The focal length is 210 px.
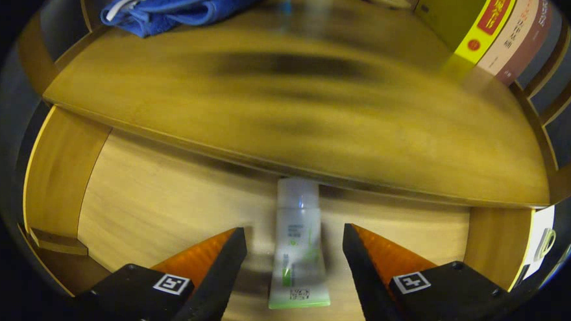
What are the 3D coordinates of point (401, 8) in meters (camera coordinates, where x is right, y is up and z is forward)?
(0.169, 0.255, 0.196)

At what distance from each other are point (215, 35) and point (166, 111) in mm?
85

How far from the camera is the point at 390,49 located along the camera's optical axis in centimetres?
13.4

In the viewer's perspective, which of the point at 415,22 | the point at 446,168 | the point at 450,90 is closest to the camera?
the point at 446,168

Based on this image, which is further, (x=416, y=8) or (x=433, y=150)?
(x=416, y=8)

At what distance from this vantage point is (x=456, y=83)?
12.5 cm

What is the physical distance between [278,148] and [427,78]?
0.129 metres

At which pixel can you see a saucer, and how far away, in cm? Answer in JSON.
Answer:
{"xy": [385, 0], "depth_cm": 18.7}

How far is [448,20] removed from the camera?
0.148 meters

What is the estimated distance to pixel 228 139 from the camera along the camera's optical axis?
0.094 m

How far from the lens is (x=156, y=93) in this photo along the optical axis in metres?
0.103

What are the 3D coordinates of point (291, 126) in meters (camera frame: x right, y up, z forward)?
(0.003, 0.018, 0.097)

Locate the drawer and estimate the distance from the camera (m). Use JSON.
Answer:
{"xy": [155, 198], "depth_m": 0.160}

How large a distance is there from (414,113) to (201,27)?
0.179 m

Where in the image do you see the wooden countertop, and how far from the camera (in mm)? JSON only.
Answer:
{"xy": [298, 95], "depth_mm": 105}

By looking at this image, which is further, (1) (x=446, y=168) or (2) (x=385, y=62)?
(2) (x=385, y=62)

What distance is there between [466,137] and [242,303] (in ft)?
0.708

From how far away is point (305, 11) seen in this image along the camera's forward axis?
15.6 centimetres

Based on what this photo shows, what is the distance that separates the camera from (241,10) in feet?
0.493

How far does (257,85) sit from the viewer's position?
107 millimetres
